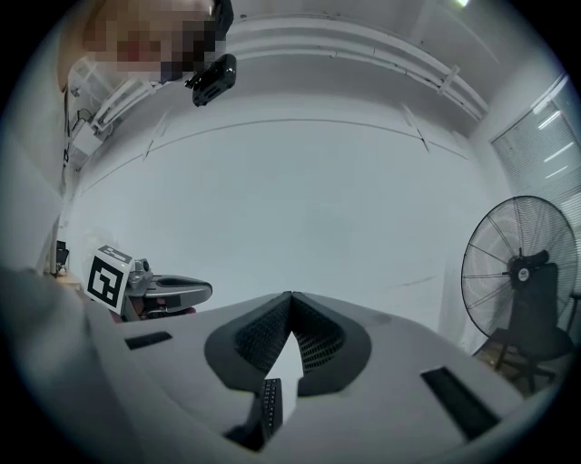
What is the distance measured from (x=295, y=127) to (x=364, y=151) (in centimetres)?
44.5

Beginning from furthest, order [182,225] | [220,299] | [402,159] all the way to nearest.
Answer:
[402,159] > [182,225] > [220,299]

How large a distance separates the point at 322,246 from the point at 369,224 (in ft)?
0.876

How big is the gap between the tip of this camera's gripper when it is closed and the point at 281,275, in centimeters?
51.5

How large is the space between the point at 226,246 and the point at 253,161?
18.60 inches

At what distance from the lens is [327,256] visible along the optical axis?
607 millimetres

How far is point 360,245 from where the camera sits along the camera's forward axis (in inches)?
24.12

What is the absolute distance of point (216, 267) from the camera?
1.961 feet

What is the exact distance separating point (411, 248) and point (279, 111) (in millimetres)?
1175

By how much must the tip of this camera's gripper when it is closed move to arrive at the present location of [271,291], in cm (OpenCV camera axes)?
(-8.4, 23.0, 47.7)

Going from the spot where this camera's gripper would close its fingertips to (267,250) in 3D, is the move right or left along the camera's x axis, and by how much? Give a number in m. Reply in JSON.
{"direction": "left", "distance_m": 0.106}

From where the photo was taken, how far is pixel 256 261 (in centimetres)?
60.6

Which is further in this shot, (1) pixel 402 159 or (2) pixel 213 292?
(1) pixel 402 159

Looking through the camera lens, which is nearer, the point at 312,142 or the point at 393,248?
the point at 393,248

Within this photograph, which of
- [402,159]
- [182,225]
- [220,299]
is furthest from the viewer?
[402,159]

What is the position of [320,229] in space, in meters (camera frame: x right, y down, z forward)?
(0.129, 0.004, 0.628)

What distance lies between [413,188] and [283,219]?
2.644ft

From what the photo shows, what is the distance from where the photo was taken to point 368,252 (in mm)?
605

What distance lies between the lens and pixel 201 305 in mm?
560

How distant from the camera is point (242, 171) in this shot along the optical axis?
2.234 feet

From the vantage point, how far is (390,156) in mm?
697

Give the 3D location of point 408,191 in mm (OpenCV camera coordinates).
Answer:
(694, -222, 655)

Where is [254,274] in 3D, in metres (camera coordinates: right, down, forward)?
(-0.171, 0.207, 0.597)

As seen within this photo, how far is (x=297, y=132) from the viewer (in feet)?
2.376

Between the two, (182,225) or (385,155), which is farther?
(385,155)

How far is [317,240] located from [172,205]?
83.9 centimetres

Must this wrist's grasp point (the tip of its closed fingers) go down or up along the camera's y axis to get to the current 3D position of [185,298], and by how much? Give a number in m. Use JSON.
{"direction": "down", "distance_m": 0.045}
